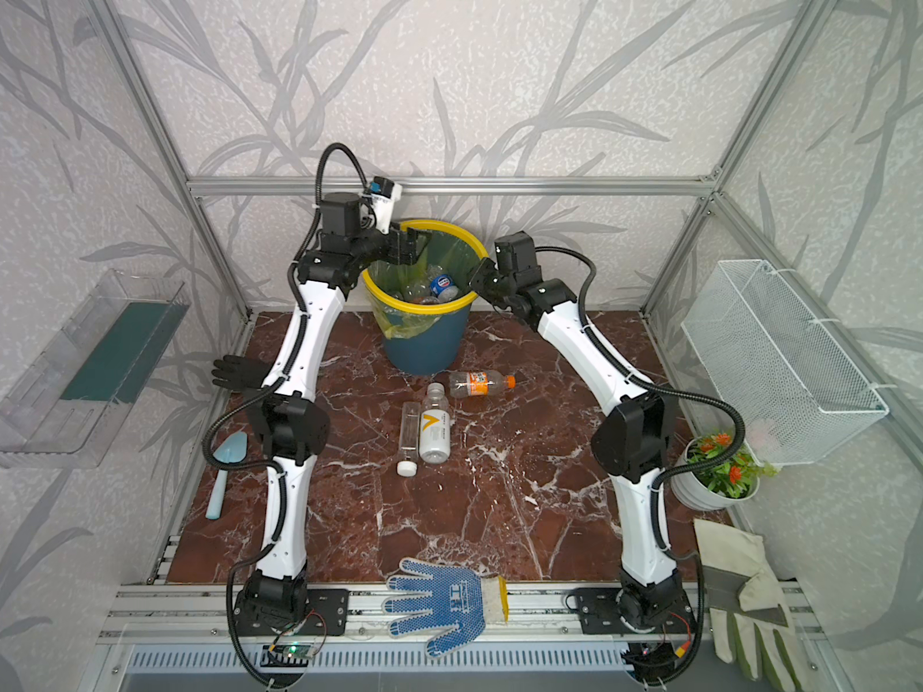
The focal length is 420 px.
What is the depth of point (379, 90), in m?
0.843
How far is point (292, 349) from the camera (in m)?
0.598
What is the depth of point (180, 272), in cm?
98.8
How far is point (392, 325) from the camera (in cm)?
93.1
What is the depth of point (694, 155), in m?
0.943
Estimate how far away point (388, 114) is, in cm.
87.7
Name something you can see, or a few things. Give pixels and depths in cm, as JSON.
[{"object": "black green work glove", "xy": [237, 373], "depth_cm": 108.2}]
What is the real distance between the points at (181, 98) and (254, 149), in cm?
15.2
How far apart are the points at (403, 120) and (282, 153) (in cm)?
27.6
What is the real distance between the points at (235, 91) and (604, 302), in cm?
108.6
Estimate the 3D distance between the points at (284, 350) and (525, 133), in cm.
69.2
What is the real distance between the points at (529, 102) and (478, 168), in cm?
16.5
